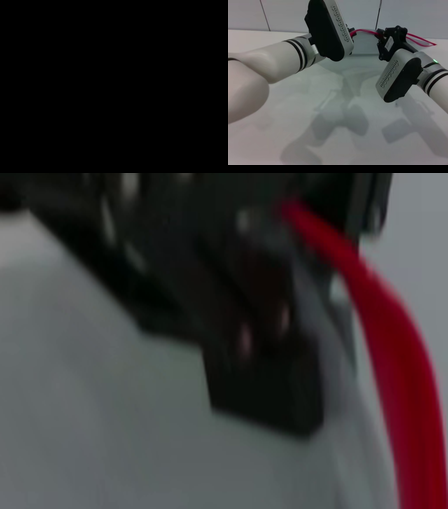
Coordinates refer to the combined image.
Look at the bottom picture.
**Question:** Of the spot at (242, 276) and the spot at (273, 401), which is a longer way from the camera? Use a full sentence.
**Answer:** In terms of distance to the camera, between the spot at (242, 276) and the spot at (273, 401) the larger belongs to the spot at (273, 401).

**Question:** distance from camera to the spot at (198, 315)? In millimeters, please. Roughly is fine. Use a full sentence.
**Answer:** The spot at (198, 315) appears at a camera distance of 159 millimeters.

**Question:** Estimate the camera's range to the spot at (351, 434). In millimeters, please. Roughly is fine. Use a full sentence.
**Answer:** The photo places the spot at (351, 434) at a depth of 201 millimeters.

